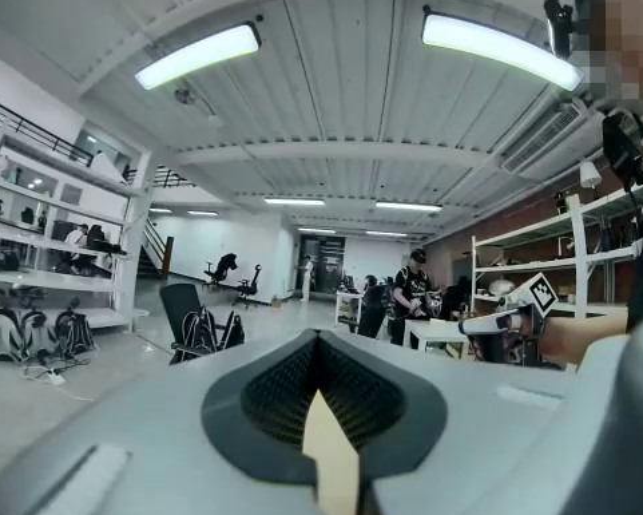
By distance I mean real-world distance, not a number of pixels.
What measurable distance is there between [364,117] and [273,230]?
3861 millimetres

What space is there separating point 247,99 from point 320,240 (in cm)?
411.0

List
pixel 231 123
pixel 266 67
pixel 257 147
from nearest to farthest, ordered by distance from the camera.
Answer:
1. pixel 266 67
2. pixel 231 123
3. pixel 257 147

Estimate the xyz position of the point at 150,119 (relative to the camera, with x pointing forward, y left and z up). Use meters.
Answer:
(1.837, 2.347, 1.814)

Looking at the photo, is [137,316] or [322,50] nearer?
[322,50]

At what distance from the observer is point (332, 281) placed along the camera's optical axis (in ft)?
18.047

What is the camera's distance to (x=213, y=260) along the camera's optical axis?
5.101 metres

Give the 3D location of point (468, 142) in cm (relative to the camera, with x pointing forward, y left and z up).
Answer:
(192.9, -182.7, 134.8)

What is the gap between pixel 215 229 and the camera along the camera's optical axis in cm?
510.8

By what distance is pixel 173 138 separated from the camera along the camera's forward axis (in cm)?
233.4

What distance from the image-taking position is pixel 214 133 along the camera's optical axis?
226.5 centimetres

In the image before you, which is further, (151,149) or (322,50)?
(151,149)

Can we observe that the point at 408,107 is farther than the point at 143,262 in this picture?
No

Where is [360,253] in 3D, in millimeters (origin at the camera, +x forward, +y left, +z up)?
(5406, -1042, 99)

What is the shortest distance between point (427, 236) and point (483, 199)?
2003 mm

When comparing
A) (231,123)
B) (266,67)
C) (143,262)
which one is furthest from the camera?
(143,262)

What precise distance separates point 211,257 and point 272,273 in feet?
5.707

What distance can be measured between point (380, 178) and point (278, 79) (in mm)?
2368

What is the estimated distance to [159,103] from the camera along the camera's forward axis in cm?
157.6

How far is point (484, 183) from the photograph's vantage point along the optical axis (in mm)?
2799

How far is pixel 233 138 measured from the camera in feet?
7.681

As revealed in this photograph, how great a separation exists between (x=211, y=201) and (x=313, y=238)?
9.389ft

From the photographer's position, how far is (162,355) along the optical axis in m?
1.851
